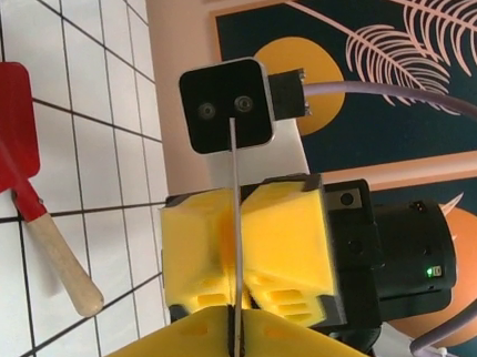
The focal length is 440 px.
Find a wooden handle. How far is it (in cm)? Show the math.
Position in the image: (85, 296)
Endpoints: (40, 217), (95, 312)
Size in the image = √((95 - 40)² + (312 - 217)²) = 110 px
Physical size ≈ 8.6 cm
Distance = focal length × physical size / size in the image = 440 × 8.6 / 110 = 34.4 cm
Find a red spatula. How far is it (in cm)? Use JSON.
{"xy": [4, 102], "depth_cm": 31.2}
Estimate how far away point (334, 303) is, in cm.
14.2
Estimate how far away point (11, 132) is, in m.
0.320
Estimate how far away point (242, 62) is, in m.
0.208
